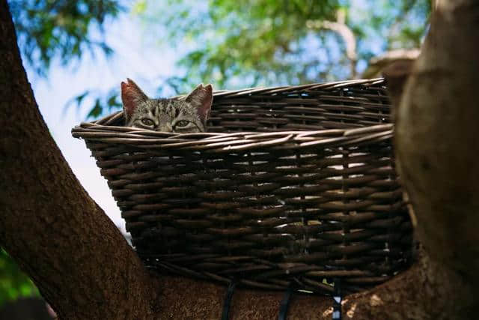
Identify whichever of pixel (340, 205) and the cat at (167, 109) lies farther from the camera. The cat at (167, 109)
Identify whichever of pixel (464, 199) and pixel (357, 168) lies farther from the camera. Pixel (357, 168)
What distance is pixel (331, 202) from the camera at? 806 mm
If you measured straight from the cat at (167, 109) to pixel (357, 168) with a ruler, what would you get? 424 mm
